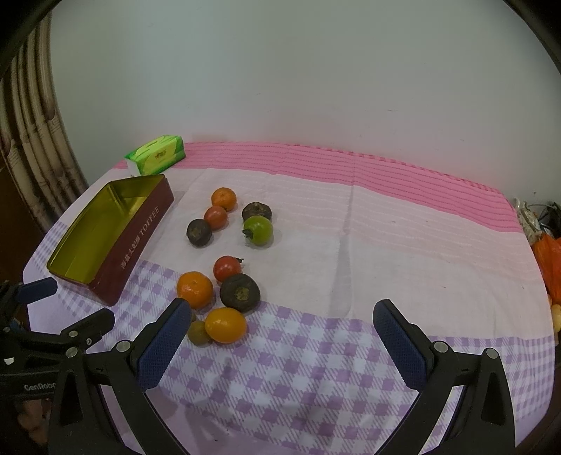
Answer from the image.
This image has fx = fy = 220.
> Please tell me the depth of point (x=256, y=69) as seen from the camera.
0.374 metres
> Please tell me the depth of the green tissue pack seen at (x=156, y=154) as seen from the camera.
0.411 metres
> Please tell me the depth of the green tomato seen at (x=258, y=229) as seen from the camera.
0.259 metres
> Please tell me the depth of point (x=431, y=162) as seen from the camera.
0.404 metres
> Please tell me the depth of point (x=131, y=226) as seen from the camera.
0.249 metres
> Please tell me the depth of point (x=174, y=87) as seen from the camera.
0.435 metres
> What's the length of the vector from the green tomato seen at (x=258, y=229) to the green tissue pack seen at (x=156, y=154)?
0.351 metres
> Looking at this photo, is point (x=134, y=131) or point (x=105, y=184) farther from where the picture was taken?
point (x=134, y=131)
